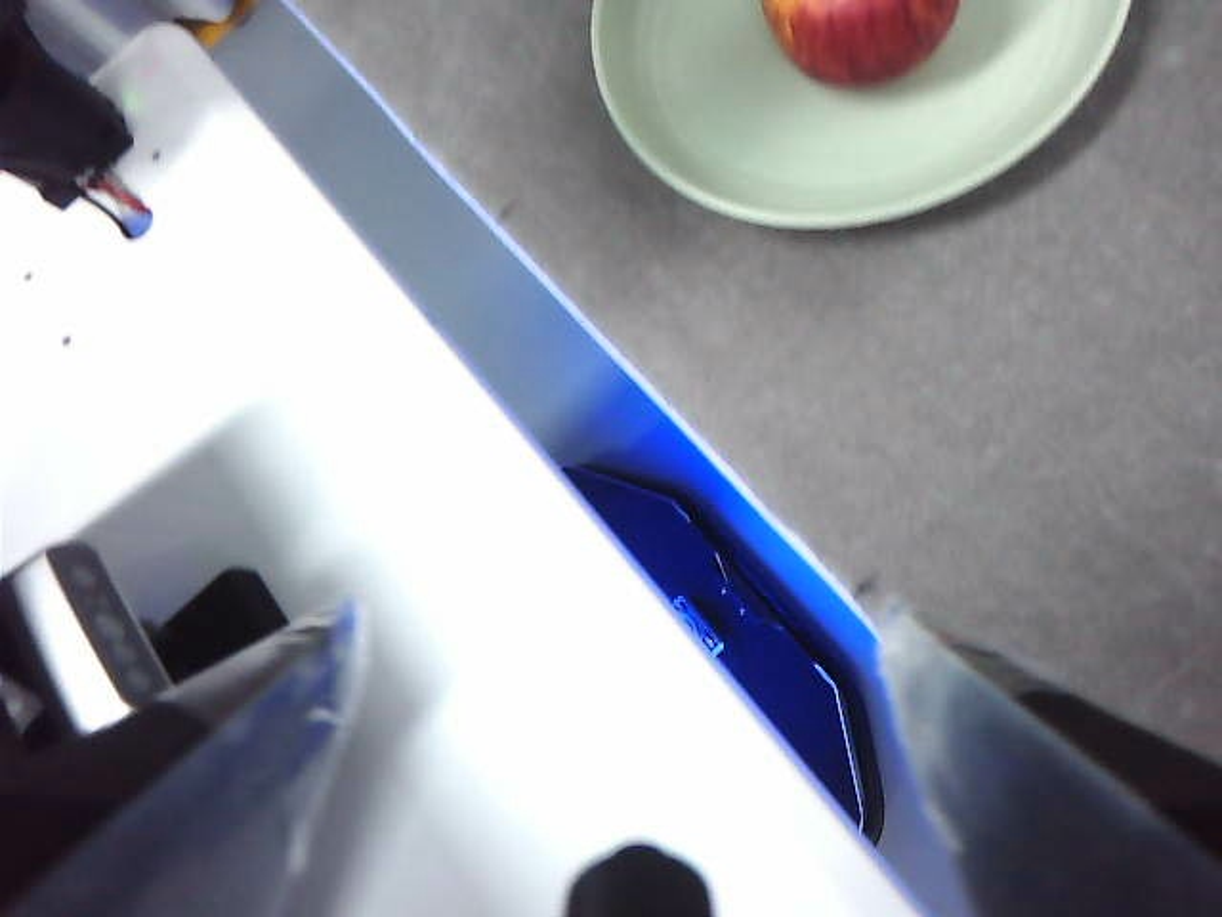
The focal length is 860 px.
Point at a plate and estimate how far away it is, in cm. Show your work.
Position in the image: (764, 134)
Edge pixels: (611, 114), (1068, 114)
Size in the image = 1068 - 611 = 457 px
Actual size: about 16.8 cm
Depth = focal length * actual size / size in the image = 860 * 16.8 / 457 = 31.6 cm
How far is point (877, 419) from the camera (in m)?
0.315
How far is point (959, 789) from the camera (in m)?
0.109
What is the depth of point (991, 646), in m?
0.289
